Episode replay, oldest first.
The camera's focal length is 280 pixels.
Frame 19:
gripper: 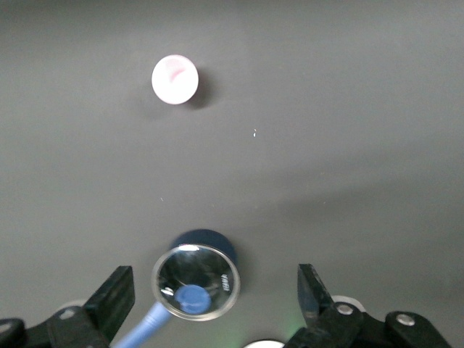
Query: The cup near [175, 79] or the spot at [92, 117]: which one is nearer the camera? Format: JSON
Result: {"estimate": "cup near [175, 79]"}
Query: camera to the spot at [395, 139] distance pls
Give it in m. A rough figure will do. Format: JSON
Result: {"estimate_m": 0.57}
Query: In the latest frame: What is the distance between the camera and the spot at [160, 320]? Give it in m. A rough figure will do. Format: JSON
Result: {"estimate_m": 0.59}
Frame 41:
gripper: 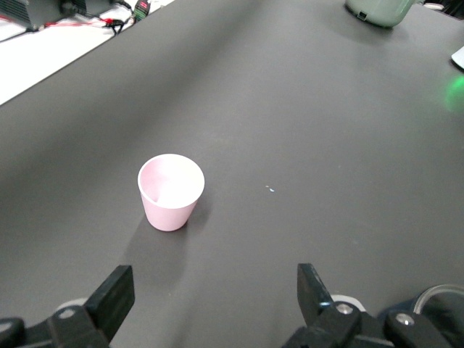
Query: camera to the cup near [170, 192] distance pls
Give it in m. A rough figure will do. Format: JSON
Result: {"estimate_m": 0.38}
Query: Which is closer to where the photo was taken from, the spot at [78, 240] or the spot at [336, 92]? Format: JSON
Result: {"estimate": "spot at [78, 240]"}
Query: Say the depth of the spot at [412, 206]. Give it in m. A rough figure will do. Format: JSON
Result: {"estimate_m": 0.52}
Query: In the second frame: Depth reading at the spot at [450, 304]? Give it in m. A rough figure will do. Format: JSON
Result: {"estimate_m": 0.33}
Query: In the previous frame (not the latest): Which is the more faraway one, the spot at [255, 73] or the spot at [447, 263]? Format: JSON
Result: {"estimate": "spot at [447, 263]"}
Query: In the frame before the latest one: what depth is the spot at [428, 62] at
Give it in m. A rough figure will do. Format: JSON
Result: {"estimate_m": 0.53}
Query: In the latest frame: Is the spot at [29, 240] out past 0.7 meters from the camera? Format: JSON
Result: {"estimate": false}
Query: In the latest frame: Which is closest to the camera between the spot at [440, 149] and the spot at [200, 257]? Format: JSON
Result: {"estimate": "spot at [200, 257]"}
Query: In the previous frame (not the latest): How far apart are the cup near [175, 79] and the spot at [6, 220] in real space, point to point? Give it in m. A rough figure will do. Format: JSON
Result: {"estimate_m": 0.50}
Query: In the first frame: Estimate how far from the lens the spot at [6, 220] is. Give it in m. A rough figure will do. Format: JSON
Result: {"estimate_m": 0.62}
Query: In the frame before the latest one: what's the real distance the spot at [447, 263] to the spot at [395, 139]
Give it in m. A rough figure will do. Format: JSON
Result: {"estimate_m": 0.33}
